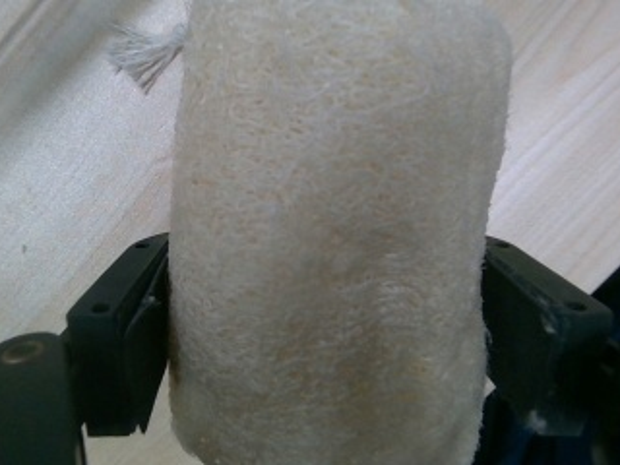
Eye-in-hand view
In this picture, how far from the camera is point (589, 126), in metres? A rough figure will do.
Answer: Around 0.15 m.
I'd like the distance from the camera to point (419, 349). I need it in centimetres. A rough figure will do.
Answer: 7 cm, roughly.
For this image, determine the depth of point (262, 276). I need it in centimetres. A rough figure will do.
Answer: Roughly 6 cm.
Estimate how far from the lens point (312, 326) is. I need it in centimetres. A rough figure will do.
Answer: The depth is 7 cm.
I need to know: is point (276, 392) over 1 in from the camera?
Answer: Yes.
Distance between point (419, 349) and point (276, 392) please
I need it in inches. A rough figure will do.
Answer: Approximately 1 in.
